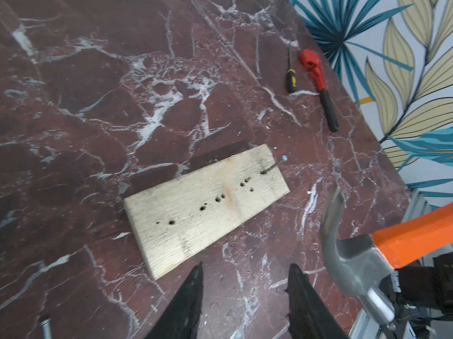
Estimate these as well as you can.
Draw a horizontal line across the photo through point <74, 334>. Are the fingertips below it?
no
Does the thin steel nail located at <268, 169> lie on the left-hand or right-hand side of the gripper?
right
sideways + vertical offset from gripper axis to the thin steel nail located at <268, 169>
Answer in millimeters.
34 right, 58 down
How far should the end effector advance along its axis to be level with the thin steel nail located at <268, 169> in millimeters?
192
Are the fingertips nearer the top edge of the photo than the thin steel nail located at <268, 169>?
no
